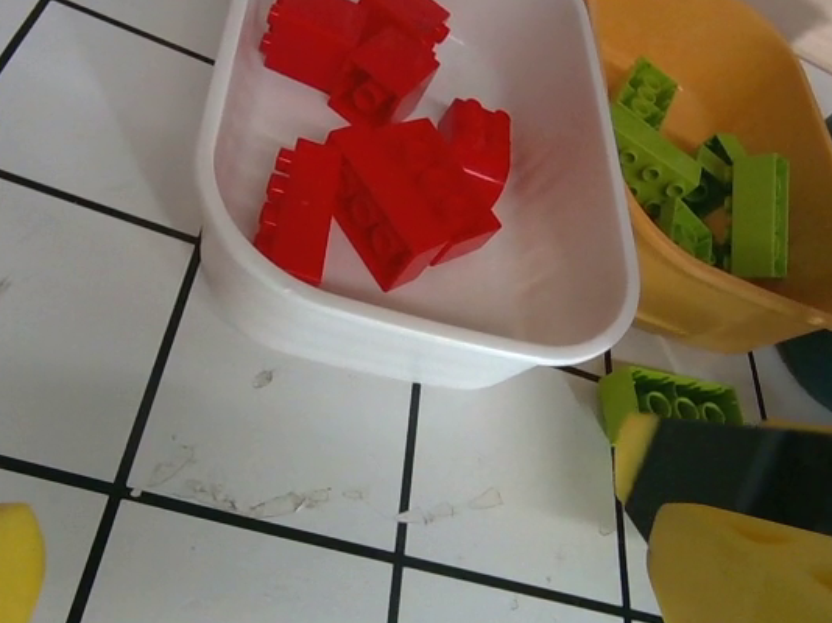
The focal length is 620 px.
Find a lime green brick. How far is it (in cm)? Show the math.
Position in the image: (647, 92)
Endpoints: (626, 78), (669, 107)
Span in the image = sqrt((669 - 626)**2 + (107 - 78)**2) = 52 px
True span ~ 3.1 cm
Depth = focal length * true span / span in the image = 620 * 3.1 / 52 = 37.0 cm
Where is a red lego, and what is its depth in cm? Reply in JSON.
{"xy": [295, 220], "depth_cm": 22.6}
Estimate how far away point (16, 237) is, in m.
0.220
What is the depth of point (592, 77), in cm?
27.5
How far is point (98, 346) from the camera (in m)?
0.213
